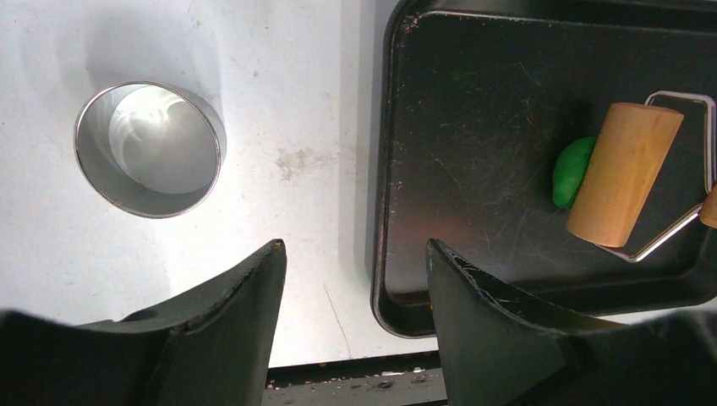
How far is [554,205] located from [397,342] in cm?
17.0

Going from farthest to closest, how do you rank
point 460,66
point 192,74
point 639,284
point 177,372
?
1. point 639,284
2. point 460,66
3. point 192,74
4. point 177,372

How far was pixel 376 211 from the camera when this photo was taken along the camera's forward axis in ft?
0.839

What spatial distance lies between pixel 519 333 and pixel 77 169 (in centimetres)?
24.9

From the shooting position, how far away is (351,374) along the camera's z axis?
305mm

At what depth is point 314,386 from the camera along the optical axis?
29.9 cm

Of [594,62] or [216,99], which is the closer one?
[216,99]

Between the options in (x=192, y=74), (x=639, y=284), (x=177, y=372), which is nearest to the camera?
(x=177, y=372)

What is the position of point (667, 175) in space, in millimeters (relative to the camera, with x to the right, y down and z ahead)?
(261, -24, 306)

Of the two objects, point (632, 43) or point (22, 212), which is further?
point (632, 43)

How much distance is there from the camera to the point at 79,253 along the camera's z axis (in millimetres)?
228

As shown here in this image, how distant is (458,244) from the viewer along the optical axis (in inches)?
11.21

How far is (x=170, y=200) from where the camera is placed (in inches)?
8.51

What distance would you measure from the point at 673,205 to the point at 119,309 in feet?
1.486

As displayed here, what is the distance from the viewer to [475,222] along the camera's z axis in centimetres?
28.1

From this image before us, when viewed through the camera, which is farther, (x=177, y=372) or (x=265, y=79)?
(x=265, y=79)

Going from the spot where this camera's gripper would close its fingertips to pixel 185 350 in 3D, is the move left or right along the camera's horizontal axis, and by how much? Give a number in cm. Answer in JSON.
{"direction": "left", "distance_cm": 2.8}

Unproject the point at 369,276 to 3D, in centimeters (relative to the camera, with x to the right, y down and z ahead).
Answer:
(0.7, 5.5, 27.8)

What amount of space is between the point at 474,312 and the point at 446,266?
0.088 ft

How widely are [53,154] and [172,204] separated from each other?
73 millimetres

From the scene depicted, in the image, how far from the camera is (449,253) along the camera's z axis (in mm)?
124

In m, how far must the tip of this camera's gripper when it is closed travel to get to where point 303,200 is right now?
0.106

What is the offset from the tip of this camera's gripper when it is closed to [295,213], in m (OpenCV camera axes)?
(-0.042, -0.011, 0.099)

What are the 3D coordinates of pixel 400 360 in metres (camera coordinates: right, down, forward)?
(0.034, 0.136, 0.313)

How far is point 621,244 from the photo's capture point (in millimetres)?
252

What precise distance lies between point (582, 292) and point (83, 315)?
1.294ft

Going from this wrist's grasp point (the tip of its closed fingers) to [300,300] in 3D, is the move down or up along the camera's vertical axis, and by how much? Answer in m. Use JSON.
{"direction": "down", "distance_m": 0.055}
